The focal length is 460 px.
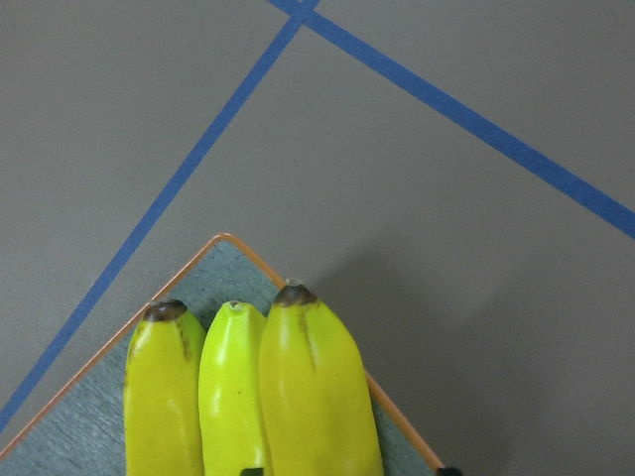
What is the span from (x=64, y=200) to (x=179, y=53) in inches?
5.08

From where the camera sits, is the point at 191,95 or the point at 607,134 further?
the point at 191,95

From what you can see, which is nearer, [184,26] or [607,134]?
[607,134]

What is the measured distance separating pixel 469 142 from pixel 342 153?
6.8 cm

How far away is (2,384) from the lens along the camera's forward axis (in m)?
0.318

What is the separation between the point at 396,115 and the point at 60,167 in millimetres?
238

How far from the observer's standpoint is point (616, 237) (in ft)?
0.698

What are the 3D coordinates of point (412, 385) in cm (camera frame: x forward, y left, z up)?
(23.3, -4.8, -7.4)

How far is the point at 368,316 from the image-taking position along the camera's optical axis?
24.4cm

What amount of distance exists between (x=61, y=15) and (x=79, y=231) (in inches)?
6.62

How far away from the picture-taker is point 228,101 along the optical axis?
28.8 centimetres

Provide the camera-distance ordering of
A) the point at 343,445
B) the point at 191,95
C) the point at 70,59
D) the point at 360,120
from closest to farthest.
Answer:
the point at 343,445, the point at 360,120, the point at 191,95, the point at 70,59

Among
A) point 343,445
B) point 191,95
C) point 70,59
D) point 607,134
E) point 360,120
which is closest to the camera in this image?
point 343,445

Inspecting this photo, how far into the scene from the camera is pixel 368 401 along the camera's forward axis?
0.550 ft

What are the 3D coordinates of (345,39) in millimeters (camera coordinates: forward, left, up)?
(267, -16, 117)

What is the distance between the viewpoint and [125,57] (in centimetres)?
31.8

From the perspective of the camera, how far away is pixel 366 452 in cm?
16.1

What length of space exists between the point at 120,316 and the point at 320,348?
18.5cm

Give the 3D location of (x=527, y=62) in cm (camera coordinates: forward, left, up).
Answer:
(23.4, -10.7, 9.0)

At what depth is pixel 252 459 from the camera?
0.165 metres

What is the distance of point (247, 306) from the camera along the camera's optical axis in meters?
0.184

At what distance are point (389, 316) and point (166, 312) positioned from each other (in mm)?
113

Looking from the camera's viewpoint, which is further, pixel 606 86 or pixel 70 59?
pixel 70 59
